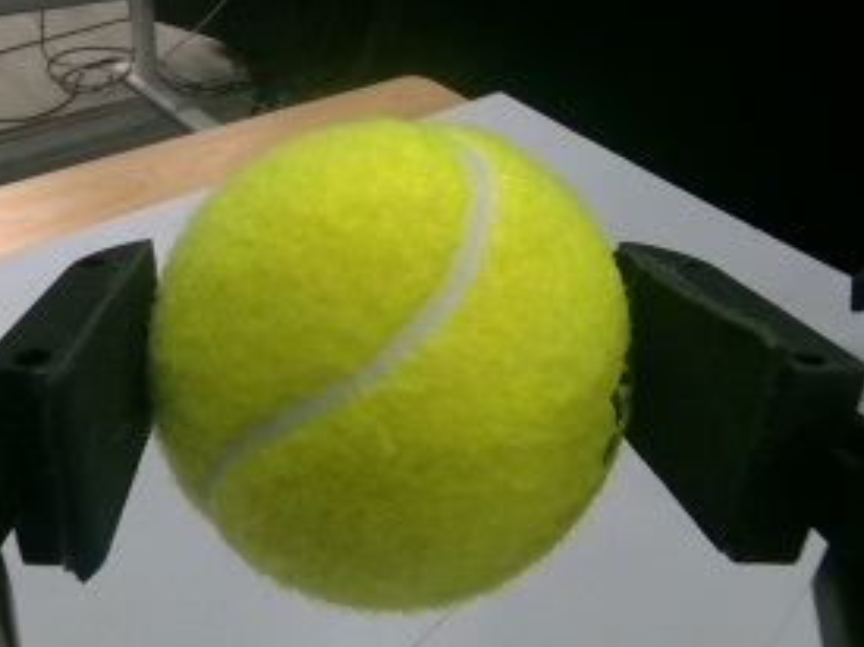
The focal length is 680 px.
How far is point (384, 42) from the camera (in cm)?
151.6
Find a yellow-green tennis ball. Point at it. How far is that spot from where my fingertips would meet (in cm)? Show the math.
Where the fingertips would meet: pixel (369, 319), depth ≈ 10.8 cm
Yellow-green tennis ball: pixel (388, 334), depth ≈ 7.9 cm
Forward = object depth - fingertip depth = 7.9 - 10.8 = -2.9 cm
Right of the fingertips ≈ 0.1 cm
Down from the fingertips ≈ 0.3 cm
Straight-line distance = √(forward² + right² + down²) = √((-2.9)² + 0.1² + 0.3²) = 2.9 cm
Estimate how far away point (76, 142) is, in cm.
177.8
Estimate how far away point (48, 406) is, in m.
0.074
